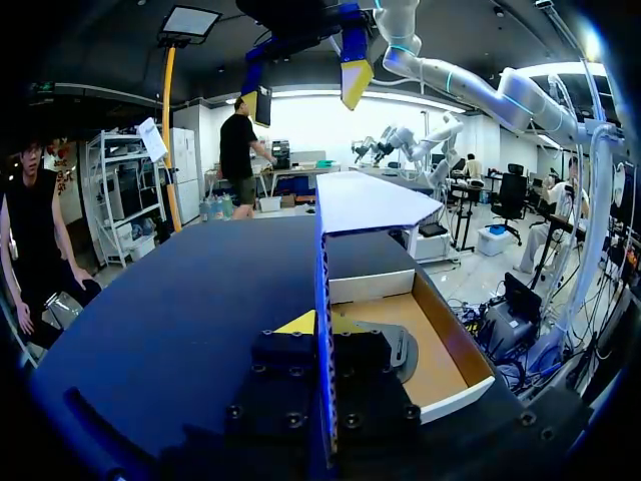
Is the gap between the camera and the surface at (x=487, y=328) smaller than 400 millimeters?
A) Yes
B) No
B) No
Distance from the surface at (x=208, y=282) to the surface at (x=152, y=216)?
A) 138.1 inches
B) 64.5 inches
A) 138.1 inches
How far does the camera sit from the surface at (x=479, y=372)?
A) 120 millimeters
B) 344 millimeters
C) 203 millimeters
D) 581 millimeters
A) 120 millimeters
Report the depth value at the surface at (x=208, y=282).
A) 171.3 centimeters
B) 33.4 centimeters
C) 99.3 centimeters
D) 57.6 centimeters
B) 33.4 centimeters
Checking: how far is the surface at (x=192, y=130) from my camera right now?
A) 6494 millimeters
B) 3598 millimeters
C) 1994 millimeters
B) 3598 millimeters
